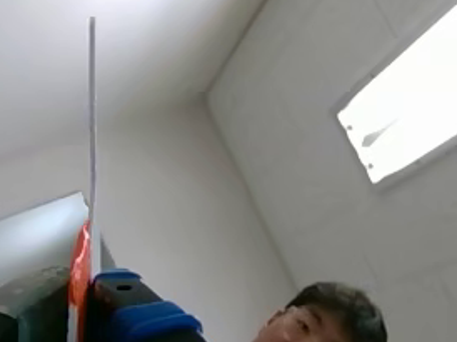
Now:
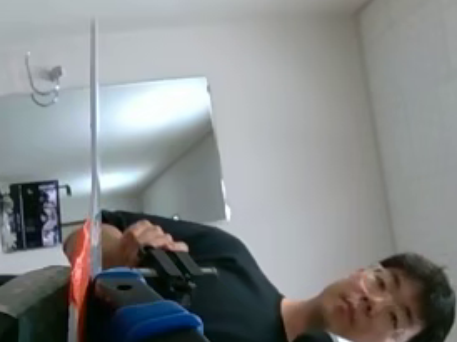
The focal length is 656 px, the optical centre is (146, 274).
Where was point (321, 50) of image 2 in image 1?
[180, 140]
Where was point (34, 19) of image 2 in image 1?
out of view
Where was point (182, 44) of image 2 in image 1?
[48, 167]
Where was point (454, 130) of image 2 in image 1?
[321, 185]
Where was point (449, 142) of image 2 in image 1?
[320, 196]
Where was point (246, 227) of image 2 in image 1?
hidden
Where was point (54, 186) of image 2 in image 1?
out of view
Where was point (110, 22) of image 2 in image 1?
out of view
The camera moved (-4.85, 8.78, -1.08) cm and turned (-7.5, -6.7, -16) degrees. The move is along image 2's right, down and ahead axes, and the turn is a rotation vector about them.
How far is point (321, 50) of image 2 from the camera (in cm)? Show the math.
In image 1: (180, 140)
Lens distortion: small
With the camera's turn undone = (180, 140) rotated by (7.5, 6.7, 16) degrees = (310, 72)
Parallax in y = 72 - 50 = 22 px
Pixels from centre = 72 - 274 = -202 px
Depth = (focal length * move down - pixels from centre * move ahead) / parallax = (656 * 8.78 - (-202) * (-1.08)) / 22 = (5759.68 - 218.16) / 22 = 5541.52 / 22 = 251.9 cm
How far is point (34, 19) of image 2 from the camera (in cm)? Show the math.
In image 1: out of view, so can't triangulate
Estimated depth ~ 221.4 cm
